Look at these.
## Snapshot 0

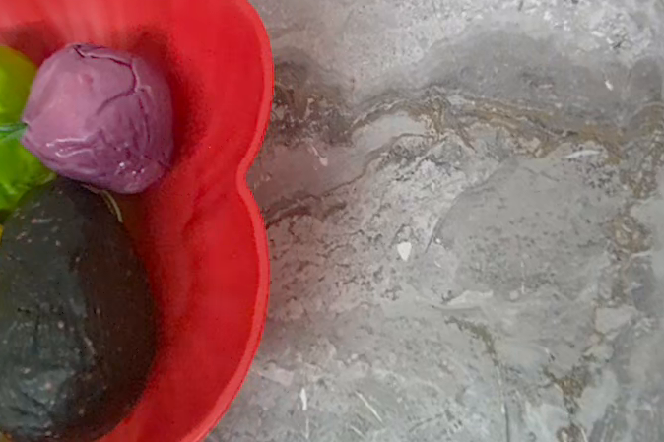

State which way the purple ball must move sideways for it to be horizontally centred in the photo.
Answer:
right
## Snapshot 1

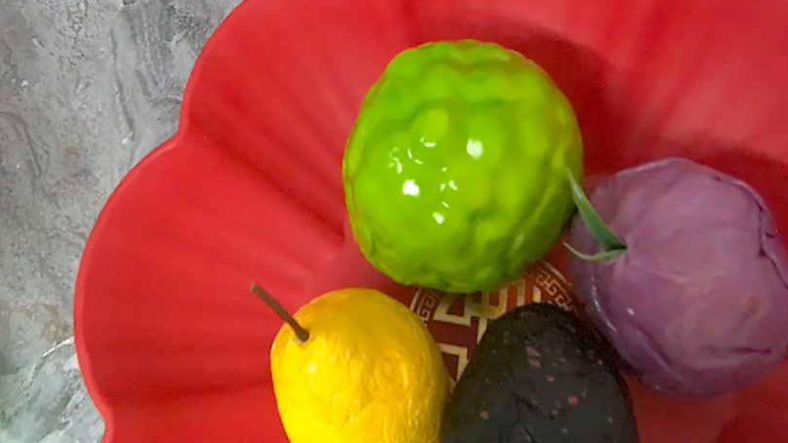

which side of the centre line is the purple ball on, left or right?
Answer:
right
